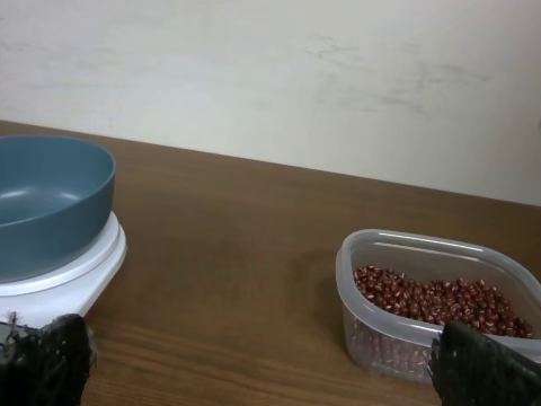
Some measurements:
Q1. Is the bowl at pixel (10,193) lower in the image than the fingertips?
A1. No.

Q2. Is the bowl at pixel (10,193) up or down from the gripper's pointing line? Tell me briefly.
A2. You'd move down.

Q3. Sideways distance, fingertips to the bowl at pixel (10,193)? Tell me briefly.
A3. 254 millimeters to the left, approximately.

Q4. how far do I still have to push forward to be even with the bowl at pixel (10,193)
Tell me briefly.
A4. 255 millimeters.

